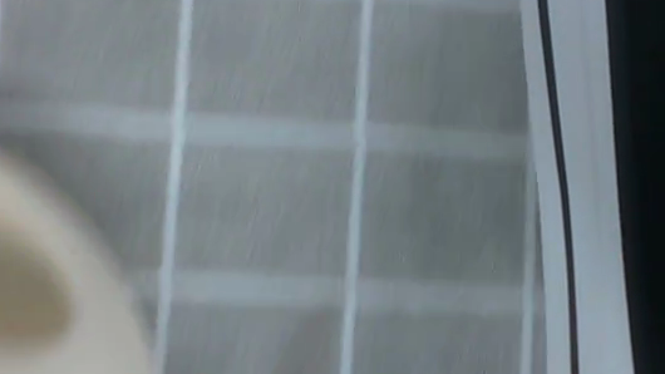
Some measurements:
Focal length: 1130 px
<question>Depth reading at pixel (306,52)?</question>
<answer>Roughly 30.6cm.</answer>
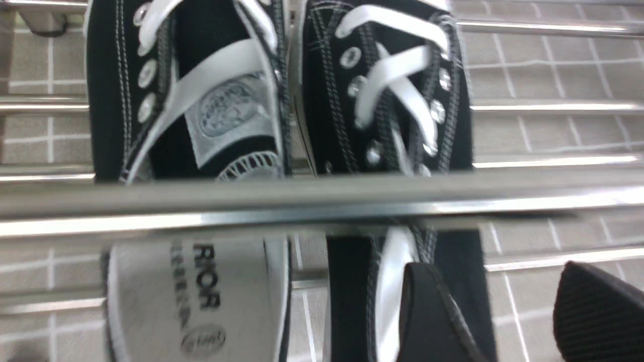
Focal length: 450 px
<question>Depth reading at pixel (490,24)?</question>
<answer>Roughly 38.6cm.</answer>
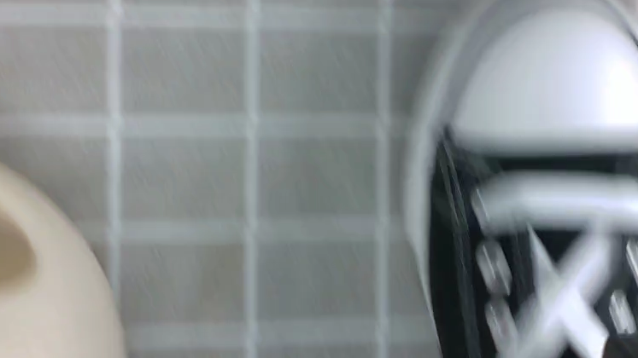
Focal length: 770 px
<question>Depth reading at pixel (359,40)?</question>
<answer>Roughly 27.7cm.</answer>
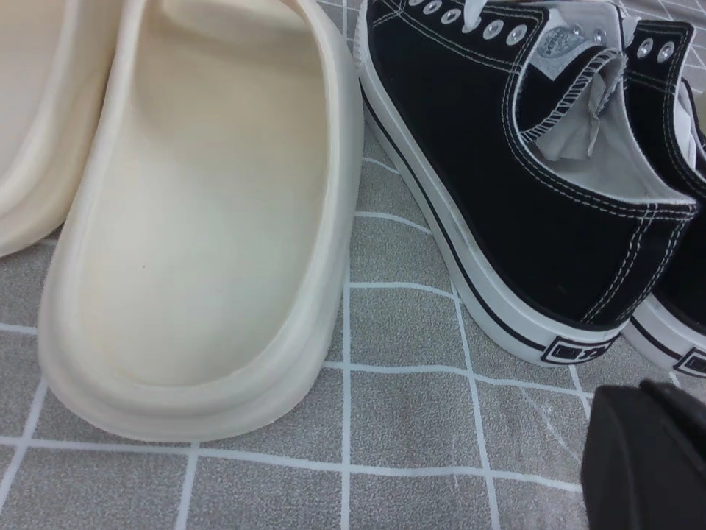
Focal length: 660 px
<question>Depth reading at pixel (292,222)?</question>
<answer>Roughly 25.3cm.</answer>
